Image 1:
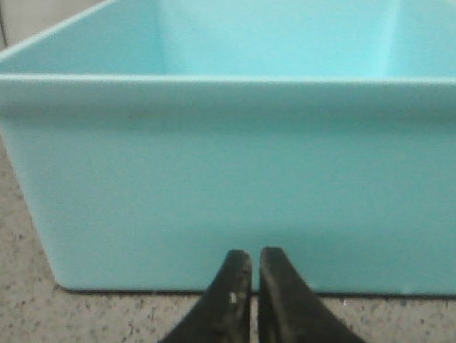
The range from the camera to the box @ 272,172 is 17.8cm.
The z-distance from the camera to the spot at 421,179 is 17.5cm.
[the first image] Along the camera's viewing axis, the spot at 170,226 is 19.4cm out.
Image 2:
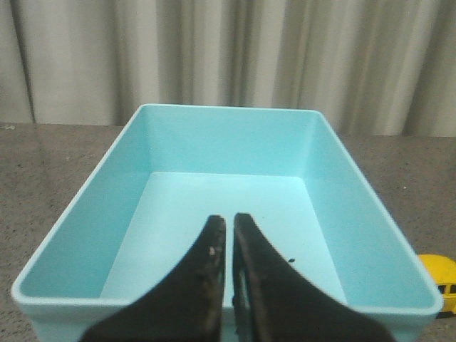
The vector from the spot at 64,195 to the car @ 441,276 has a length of 41.9cm.
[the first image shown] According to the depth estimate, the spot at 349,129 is 16.7cm from the camera.
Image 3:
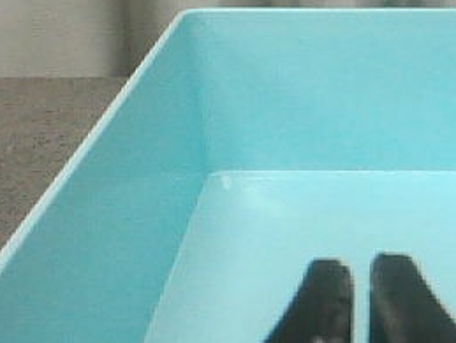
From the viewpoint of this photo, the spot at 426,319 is 9.1cm away.
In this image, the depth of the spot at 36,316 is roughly 27.5cm.
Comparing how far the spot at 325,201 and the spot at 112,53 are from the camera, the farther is the spot at 112,53.
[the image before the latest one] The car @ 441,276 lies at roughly 30.8cm from the camera.
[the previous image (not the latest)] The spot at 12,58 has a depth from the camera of 59.1cm.
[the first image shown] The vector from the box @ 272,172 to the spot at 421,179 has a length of 5.7cm.
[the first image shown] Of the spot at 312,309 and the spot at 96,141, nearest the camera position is the spot at 312,309.
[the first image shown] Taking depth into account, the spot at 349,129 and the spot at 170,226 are 8.2cm apart.
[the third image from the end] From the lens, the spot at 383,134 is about 16.7cm away.
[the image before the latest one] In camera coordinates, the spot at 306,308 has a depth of 6.0cm.
